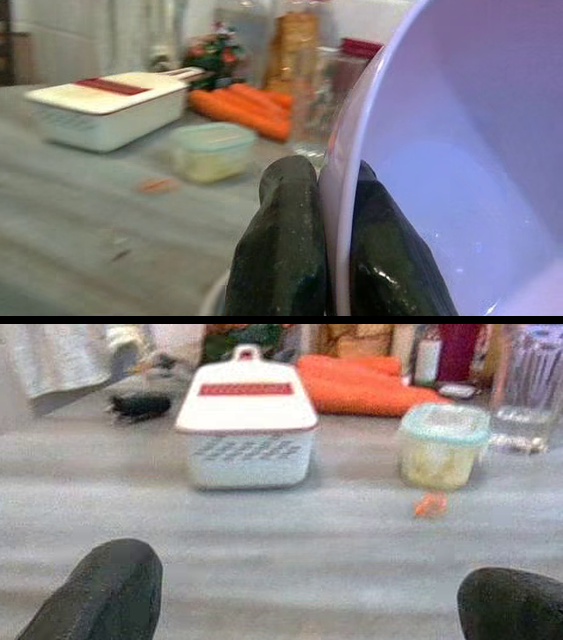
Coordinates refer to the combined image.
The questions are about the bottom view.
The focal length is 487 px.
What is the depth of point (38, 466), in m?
0.41
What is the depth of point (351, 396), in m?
0.52
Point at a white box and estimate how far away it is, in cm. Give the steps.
Location: (246, 424)
Edges: (177, 416), (318, 416)
Size in pixels = 318 - 177 = 141 px
Actual size ~ 10.1 cm
Distance from the camera = focal length * actual size / size in pixels = 487 * 10.1 / 141 = 34.9 cm
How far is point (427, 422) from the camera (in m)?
0.37
